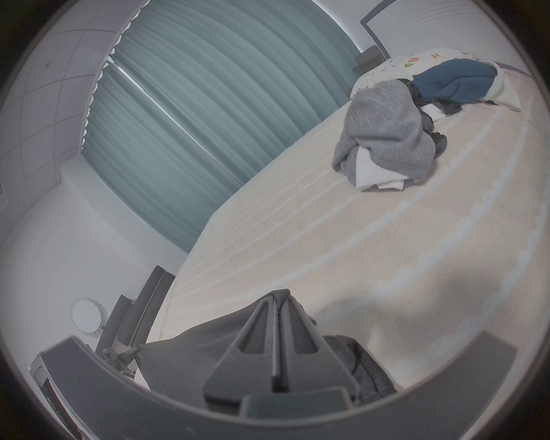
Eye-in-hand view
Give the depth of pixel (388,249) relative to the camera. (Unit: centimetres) ~14.2 cm
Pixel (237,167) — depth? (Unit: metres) ~1.391 m
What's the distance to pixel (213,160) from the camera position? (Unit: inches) ~53.4 in
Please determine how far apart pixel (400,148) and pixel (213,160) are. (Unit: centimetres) ~152.4 cm
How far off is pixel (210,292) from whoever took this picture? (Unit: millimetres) ~374 mm
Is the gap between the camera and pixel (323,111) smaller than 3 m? Yep
